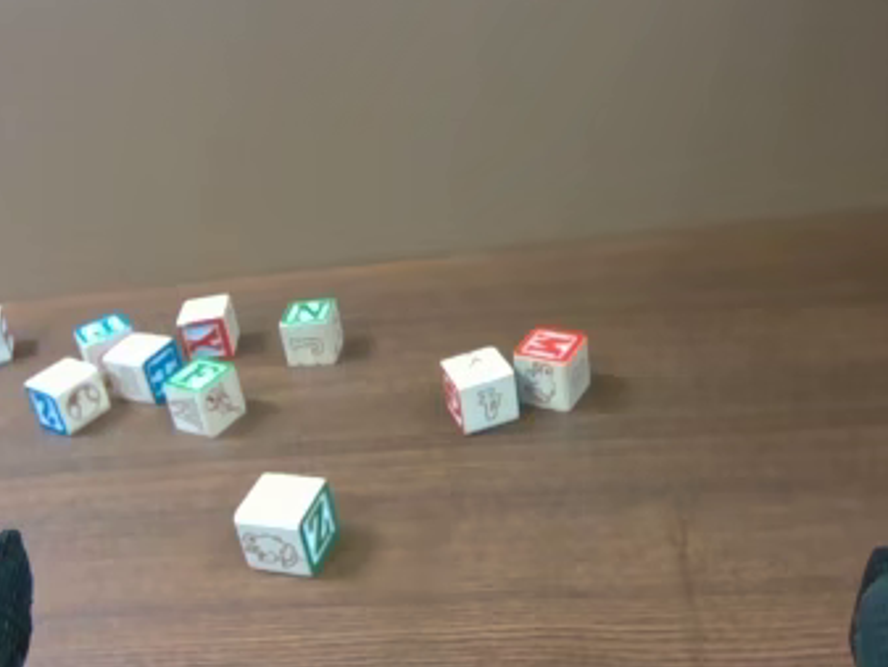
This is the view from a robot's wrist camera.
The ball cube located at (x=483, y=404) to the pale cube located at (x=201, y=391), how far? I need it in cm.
15.0 cm
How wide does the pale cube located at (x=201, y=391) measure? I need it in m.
0.039 m
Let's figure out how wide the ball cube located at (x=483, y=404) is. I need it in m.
0.037 m
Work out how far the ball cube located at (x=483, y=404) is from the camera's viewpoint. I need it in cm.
42.7 cm
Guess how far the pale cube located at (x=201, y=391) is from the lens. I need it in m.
0.452 m
